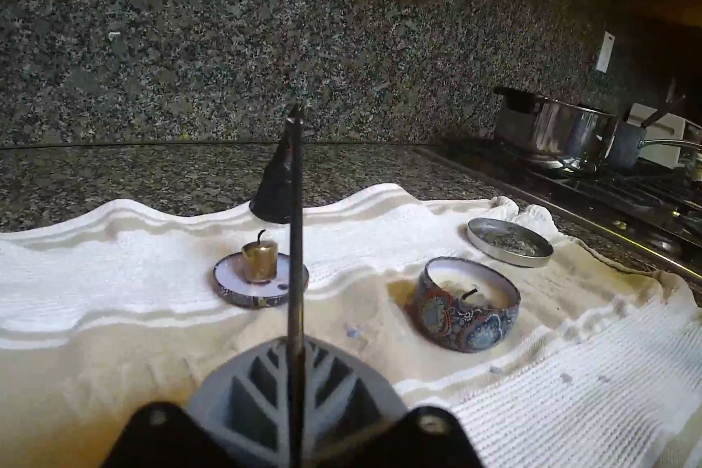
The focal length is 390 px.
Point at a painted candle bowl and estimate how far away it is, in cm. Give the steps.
Pixel: (465, 303)
Endpoints: (416, 290), (513, 322)
Size in pixels = √((513 − 416)² + (322 − 290)²) = 102 px
Actual size ≈ 5.6 cm
Distance from the camera = focal length × actual size ÷ size in pixels = 390 × 5.6 ÷ 102 = 21.4 cm
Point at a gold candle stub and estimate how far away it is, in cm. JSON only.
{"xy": [260, 253], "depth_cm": 24.3}
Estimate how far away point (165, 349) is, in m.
0.191
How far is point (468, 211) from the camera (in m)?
0.439
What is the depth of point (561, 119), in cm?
55.9
